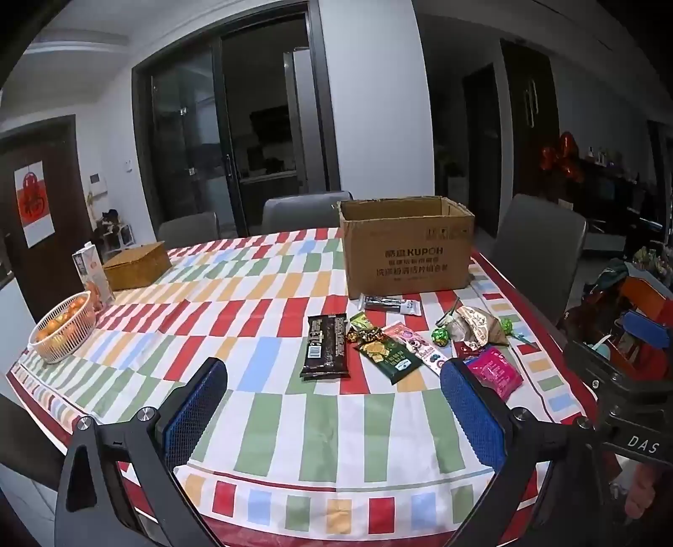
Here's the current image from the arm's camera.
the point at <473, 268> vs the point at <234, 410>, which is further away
The point at <473, 268>
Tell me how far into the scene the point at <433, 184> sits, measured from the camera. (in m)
1.446 metres
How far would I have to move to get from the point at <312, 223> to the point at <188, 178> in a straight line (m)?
1.357 metres
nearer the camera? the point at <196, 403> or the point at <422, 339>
The point at <196, 403>
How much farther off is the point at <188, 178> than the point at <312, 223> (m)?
0.665 metres
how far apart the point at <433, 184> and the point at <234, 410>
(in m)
1.599 metres
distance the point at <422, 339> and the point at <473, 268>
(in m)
0.290 metres
